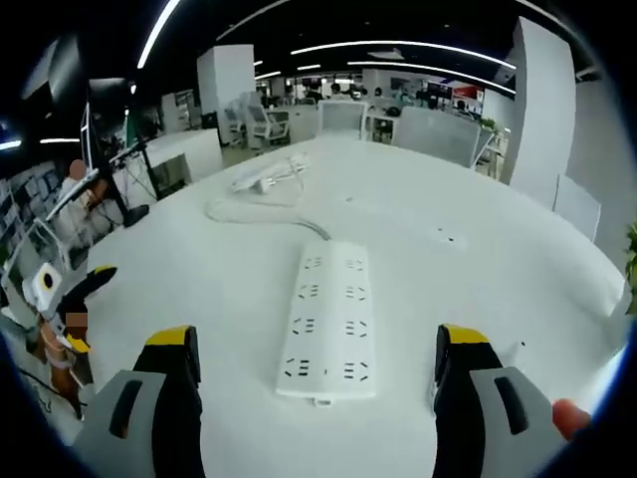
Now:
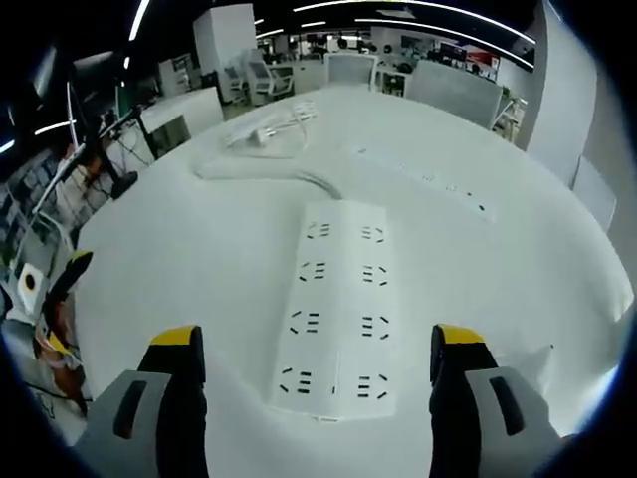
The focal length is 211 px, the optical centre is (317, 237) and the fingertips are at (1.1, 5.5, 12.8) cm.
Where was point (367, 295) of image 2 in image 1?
[350, 306]
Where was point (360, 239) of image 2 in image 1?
[345, 268]
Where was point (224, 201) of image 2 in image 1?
[234, 240]
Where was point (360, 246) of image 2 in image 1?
[345, 273]
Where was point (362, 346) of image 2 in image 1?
[346, 341]
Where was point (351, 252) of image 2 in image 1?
[338, 277]
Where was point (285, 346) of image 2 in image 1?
[289, 343]
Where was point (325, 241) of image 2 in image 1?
[318, 270]
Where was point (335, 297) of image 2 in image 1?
[326, 308]
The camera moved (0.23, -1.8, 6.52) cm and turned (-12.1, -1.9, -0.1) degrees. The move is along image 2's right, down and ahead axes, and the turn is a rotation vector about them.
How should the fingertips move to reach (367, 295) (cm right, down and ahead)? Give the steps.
Same point in image 1: (350, 306)
Lens distortion: small
Without the rotation = (350, 306) rotated by (12.1, 1.9, 0.1) degrees = (356, 260)
Disparity in y = 260 - 295 = -35 px
Pixels from centre = 260 - 237 = 23 px
Depth = (focal length × move down - pixels from centre × move ahead) / disparity = (211 × (-1.8) - 23 × 6.52) / (-35) = (-379.8 - 149.96) / (-35) = -529.76 / (-35) = 15.1 cm
Right of the camera ≈ 3.8 cm
Down from the camera ≈ 4.3 cm
Offset = (right, down, depth) - fingertips = (3.8, 4.3, 15.1) - (1.1, 5.5, 12.8) = (2.7, -1.2, 2.3) cm
Between the fingers? no
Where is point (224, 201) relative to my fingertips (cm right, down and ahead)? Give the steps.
Same point in image 1: (234, 240)
Lens distortion: too large to triangulate
Estimated depth ≈ 28.4 cm
Right of the camera ≈ -13.6 cm
Down from the camera ≈ -5.3 cm
Offset = (right, down, depth) - fingertips = (-13.6, -5.3, 28.4) - (1.1, 5.5, 12.8) = (-14.7, -10.8, 15.6) cm
Between the fingers? no
